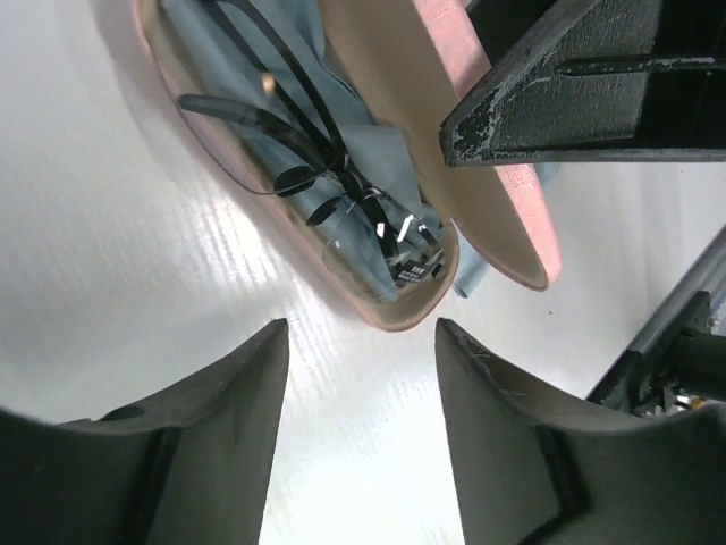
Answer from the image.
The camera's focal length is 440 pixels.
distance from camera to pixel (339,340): 19.6 cm
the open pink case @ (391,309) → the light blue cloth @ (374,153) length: 6.4 cm
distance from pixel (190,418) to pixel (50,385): 9.0 cm
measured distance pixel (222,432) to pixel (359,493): 14.8 cm
